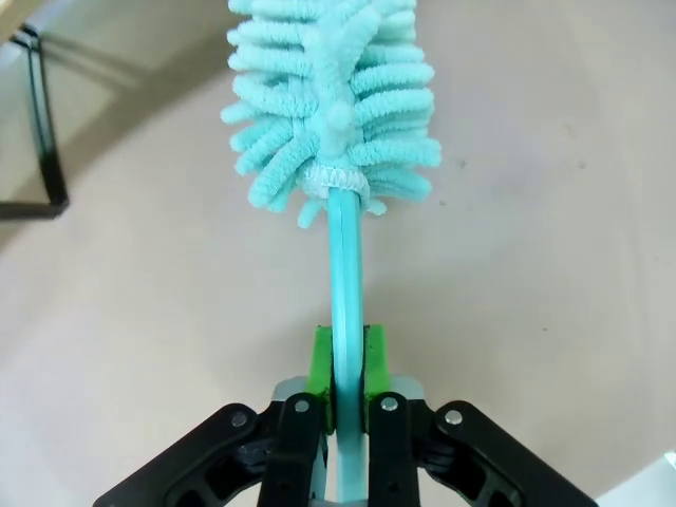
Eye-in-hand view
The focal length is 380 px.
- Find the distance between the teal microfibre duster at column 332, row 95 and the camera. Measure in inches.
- 4 in
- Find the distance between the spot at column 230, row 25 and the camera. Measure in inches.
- 9 in
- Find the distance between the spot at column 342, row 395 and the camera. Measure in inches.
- 5 in
